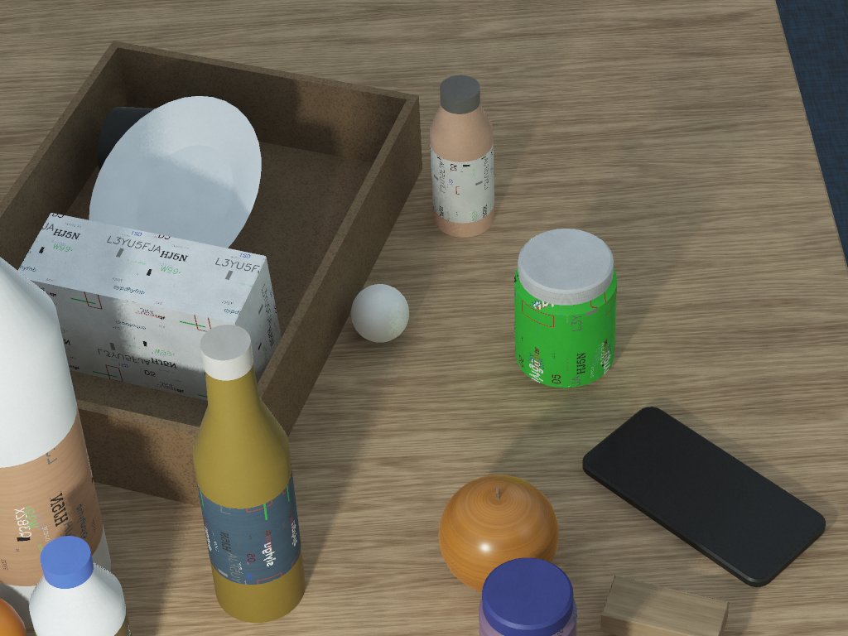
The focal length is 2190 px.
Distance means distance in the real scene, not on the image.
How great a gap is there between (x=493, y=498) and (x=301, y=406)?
0.215m

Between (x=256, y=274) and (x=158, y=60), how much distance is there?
1.017 feet

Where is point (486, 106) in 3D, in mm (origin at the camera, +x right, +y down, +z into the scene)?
(52, -175, 1809)

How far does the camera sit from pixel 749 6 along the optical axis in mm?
1892

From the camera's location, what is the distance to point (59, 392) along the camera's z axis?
4.356ft

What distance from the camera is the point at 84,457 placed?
139.0 cm

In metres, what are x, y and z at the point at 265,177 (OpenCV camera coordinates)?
(-0.127, -0.112, 1.751)

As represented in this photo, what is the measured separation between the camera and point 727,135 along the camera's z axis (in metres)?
1.771

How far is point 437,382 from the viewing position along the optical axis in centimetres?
158.7

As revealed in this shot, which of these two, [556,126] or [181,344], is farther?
[556,126]

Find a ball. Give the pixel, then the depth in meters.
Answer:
(379, 313), 1.587 meters

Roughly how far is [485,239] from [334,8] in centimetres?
32.8

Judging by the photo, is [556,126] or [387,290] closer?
[387,290]

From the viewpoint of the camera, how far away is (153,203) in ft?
5.449

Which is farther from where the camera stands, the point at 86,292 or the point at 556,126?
the point at 556,126

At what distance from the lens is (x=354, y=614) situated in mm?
1439

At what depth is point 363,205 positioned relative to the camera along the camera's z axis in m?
1.618

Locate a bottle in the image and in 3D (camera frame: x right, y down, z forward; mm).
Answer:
[462, 160], at (29, -118, 1641)

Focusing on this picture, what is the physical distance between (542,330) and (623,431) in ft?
0.299
